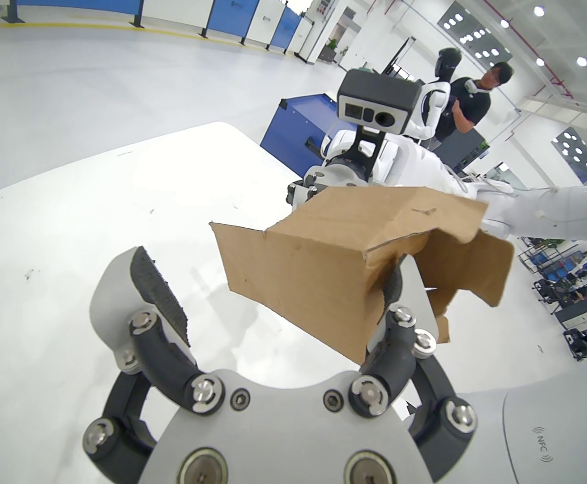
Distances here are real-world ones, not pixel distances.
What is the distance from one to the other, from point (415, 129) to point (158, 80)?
2370mm

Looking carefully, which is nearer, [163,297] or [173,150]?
[163,297]

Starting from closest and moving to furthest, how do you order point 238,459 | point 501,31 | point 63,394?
point 238,459 < point 63,394 < point 501,31

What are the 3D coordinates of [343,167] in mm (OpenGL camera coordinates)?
(67, 93, -253)

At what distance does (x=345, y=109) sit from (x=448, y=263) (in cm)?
16.0

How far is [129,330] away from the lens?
0.071m

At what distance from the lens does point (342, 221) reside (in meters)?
0.132

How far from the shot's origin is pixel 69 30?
1734 mm

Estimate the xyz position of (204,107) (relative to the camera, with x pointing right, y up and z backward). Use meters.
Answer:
(-0.788, 1.372, -2.080)

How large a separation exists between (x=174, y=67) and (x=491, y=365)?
4.533 metres

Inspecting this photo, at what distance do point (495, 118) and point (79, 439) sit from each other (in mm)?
7457

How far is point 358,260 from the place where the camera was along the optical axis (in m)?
0.109

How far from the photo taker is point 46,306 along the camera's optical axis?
0.222m

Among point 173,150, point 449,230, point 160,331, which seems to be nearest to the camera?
point 160,331

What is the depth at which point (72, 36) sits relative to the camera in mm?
1704

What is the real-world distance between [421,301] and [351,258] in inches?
1.42

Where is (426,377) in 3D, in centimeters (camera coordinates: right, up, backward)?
(4.8, -4.4, -7.2)

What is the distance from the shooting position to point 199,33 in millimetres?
3297

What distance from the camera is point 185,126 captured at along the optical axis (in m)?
1.732

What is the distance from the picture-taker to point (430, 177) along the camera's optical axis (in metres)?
0.353

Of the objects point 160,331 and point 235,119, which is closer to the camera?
point 160,331

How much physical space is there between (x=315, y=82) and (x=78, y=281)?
5.923 m

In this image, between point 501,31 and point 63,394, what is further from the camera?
point 501,31
